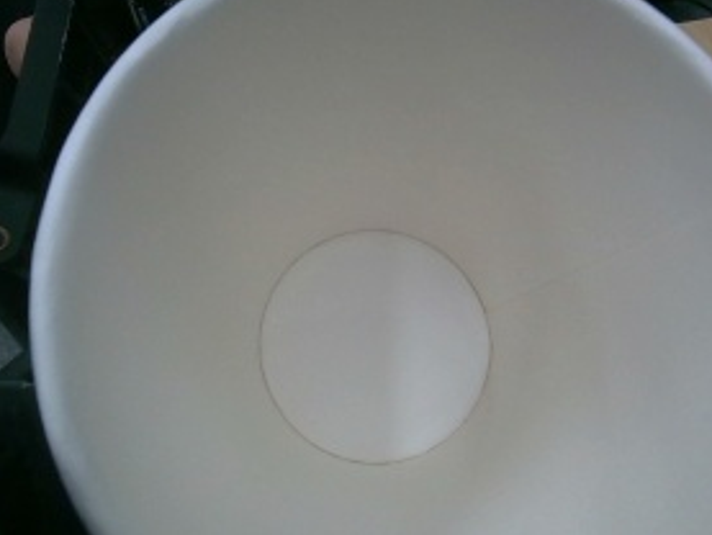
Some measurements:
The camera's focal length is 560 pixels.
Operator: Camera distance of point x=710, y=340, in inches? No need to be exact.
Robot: 3 inches
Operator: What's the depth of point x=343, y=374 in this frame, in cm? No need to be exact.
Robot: 11 centimeters
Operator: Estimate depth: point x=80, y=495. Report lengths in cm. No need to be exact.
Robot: 6 centimeters
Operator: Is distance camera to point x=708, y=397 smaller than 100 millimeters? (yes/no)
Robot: Yes
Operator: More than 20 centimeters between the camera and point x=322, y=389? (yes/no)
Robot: No
